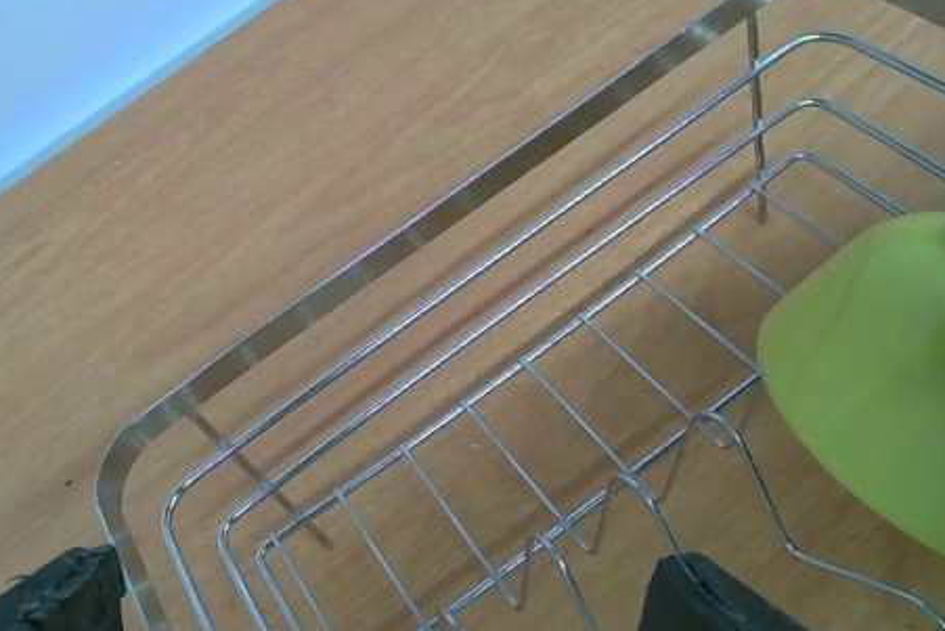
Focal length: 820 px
Quick check: fingertips to the yellow-green bowl seen at 908,359, along the approach axis, how far?
Answer: 10.2 centimeters.
To center the gripper on the yellow-green bowl seen at 908,359, go left or right?
Answer: Right.
